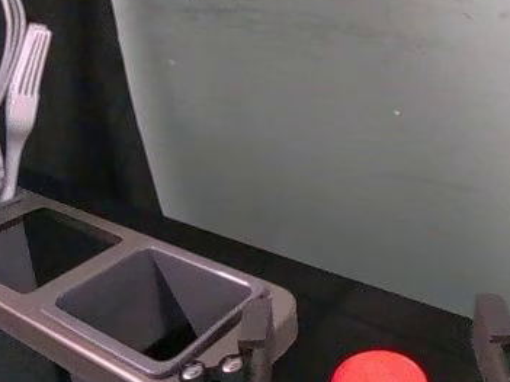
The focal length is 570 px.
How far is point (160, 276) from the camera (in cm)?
23.3
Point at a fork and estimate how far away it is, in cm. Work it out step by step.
Pixel: (28, 84)
Opposite edges: (4, 201), (37, 24)
Size in pixels = √((37 - 4)² + (201 - 24)²) = 180 px
Real size ≈ 8.7 cm
Distance from the camera = focal length × real size / size in pixels = 570 × 8.7 / 180 = 27.6 cm
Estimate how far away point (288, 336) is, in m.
0.196
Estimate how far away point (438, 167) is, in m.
0.743
